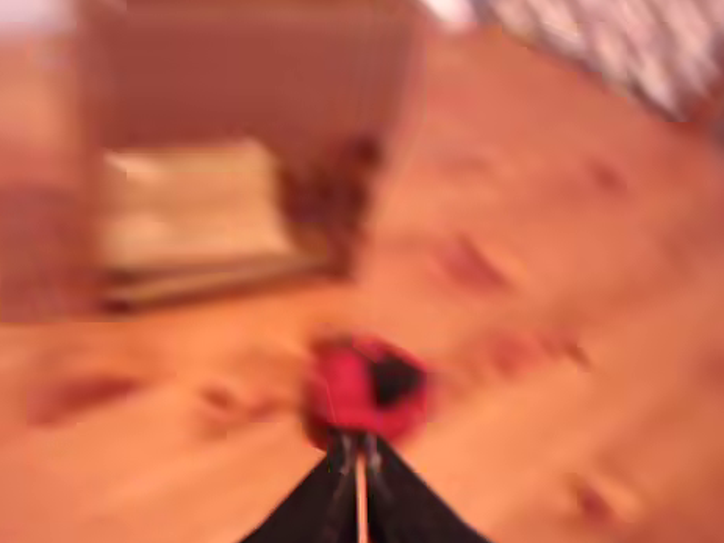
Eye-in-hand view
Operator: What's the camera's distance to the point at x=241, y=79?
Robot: Looks like 12.8 in.
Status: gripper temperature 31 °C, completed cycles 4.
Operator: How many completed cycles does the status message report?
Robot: The status message reports 4 completed cycles.
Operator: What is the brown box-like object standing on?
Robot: The wooden surface.
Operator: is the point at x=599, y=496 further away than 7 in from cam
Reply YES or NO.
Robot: YES
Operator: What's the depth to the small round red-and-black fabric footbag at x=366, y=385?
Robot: Maybe 13.3 in.
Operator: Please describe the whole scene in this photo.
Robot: A blurry view looks down at a knotty wooden surface, with the dark tips of a gripper at the bottom edge. Just beyond the tips is a small round red and black object, and behind it stands a brown box-like object with an opening in its front. Part of something grey and whitish shows in the top right corner.
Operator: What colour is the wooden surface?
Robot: It is an orange-brown colour with darker reddish knots.
